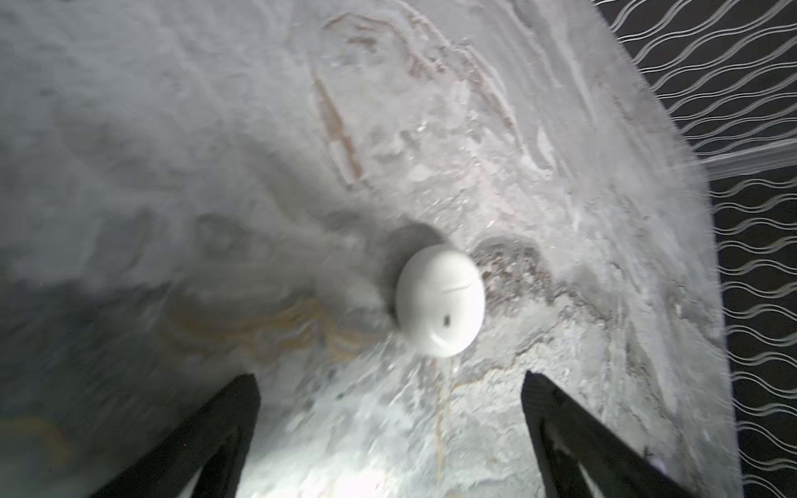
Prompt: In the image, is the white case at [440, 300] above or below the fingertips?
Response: above

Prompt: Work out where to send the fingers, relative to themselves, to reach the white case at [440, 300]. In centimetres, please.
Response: 2.3cm right, then 0.6cm up, then 3.8cm forward

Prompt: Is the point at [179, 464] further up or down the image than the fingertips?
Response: down

